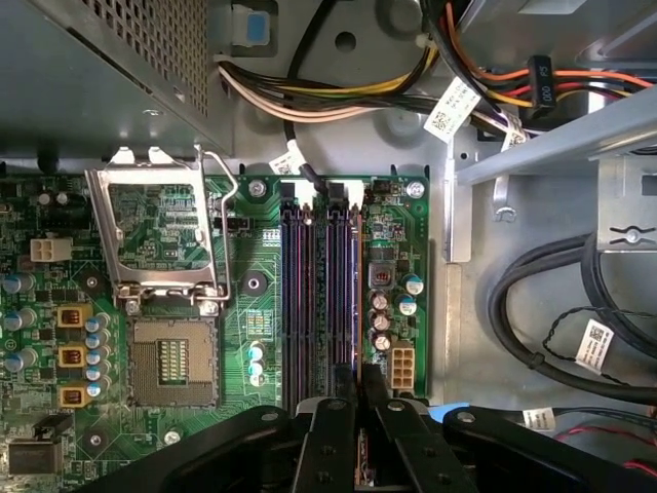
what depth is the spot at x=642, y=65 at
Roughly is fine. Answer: 7 inches.
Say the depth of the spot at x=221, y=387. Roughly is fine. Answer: 7 inches.
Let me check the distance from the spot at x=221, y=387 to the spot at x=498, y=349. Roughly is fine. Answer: 5 inches.
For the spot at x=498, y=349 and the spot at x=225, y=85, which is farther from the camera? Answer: The spot at x=498, y=349.
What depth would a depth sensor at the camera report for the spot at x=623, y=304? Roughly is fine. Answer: 8 inches.
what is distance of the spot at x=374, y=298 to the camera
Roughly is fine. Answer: 7 inches.
